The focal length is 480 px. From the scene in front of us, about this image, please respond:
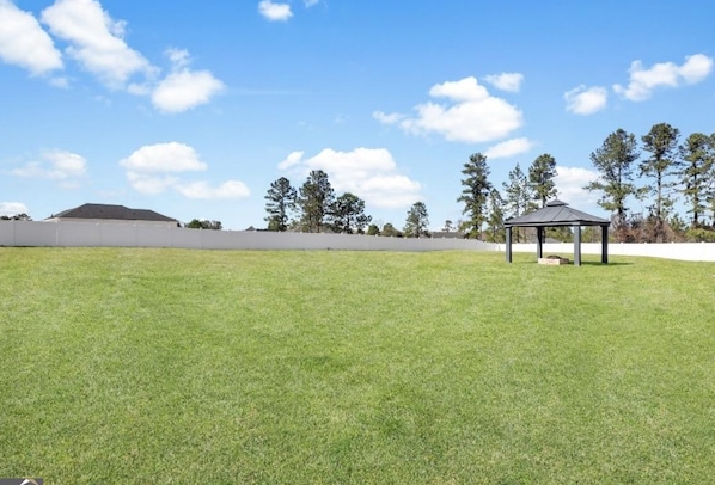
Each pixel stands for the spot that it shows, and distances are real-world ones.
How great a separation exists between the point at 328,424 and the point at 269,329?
3.32 meters

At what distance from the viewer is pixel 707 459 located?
17.7 feet

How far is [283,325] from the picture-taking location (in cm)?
904

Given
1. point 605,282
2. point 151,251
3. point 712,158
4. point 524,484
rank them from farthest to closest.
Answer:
1. point 712,158
2. point 151,251
3. point 605,282
4. point 524,484

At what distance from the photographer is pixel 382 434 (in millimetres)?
5686

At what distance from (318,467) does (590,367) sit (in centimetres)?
464

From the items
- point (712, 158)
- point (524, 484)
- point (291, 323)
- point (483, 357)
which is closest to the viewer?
point (524, 484)

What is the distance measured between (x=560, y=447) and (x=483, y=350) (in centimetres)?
253

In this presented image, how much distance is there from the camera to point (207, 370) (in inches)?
276

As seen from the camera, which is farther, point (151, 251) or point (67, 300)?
point (151, 251)

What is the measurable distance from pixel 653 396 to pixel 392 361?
3.61 m

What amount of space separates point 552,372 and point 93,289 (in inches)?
394

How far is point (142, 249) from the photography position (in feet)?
69.4

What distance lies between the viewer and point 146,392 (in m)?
6.39

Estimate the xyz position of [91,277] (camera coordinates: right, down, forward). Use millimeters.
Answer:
(-7032, 938, 12598)

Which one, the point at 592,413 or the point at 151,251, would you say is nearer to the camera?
the point at 592,413

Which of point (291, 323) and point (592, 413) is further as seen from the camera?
point (291, 323)

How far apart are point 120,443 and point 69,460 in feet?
1.62

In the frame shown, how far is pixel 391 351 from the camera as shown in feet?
26.1

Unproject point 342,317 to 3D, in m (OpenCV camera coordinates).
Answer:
(-0.30, 1.51, 9.69)

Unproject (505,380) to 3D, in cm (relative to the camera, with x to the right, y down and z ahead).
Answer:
(213, 200, 701)

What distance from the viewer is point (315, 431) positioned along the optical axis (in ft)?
18.6

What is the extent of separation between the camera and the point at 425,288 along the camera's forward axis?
1246 centimetres
